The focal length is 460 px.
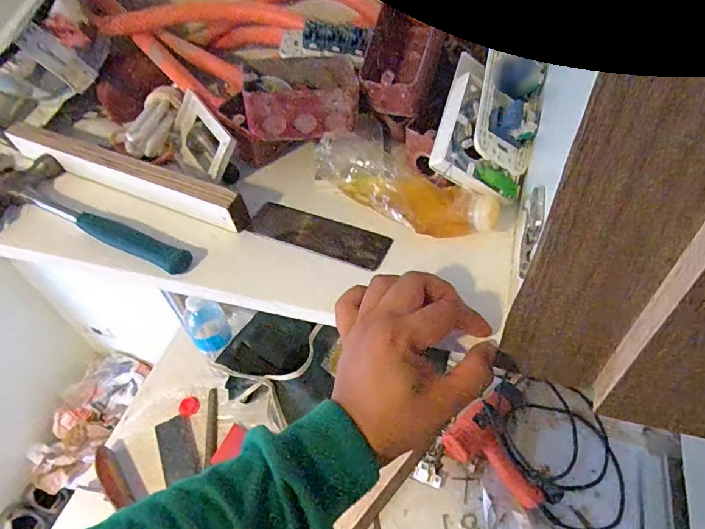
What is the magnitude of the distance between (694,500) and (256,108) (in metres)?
0.890

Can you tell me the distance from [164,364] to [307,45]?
793 millimetres

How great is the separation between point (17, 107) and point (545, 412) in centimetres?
98.5

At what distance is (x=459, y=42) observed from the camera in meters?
0.451

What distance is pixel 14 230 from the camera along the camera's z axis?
457 millimetres

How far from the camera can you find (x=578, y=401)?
35.10 inches

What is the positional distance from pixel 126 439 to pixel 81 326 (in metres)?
0.767

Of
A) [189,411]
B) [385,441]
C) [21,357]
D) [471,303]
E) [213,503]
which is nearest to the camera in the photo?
[213,503]

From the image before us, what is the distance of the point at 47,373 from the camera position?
1.560 metres

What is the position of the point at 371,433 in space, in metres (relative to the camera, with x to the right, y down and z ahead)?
(0.012, 0.105, 0.287)

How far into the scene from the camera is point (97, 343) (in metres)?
1.651

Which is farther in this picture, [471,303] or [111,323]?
[111,323]

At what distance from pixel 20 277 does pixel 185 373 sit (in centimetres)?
55.5

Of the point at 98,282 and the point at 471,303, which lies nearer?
the point at 471,303

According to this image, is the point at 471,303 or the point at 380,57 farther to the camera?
the point at 380,57

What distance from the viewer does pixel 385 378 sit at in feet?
0.962

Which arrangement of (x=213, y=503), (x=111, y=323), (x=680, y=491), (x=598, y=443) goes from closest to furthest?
(x=213, y=503) → (x=680, y=491) → (x=598, y=443) → (x=111, y=323)

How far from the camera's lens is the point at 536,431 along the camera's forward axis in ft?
2.918

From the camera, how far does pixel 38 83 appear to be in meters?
0.523

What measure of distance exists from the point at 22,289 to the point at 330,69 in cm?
117.2

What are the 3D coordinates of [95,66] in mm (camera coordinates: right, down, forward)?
(-292, -225, 522)

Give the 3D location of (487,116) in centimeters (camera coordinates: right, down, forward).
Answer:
(11.2, -12.3, 38.1)

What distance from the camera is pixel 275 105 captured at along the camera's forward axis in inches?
15.87
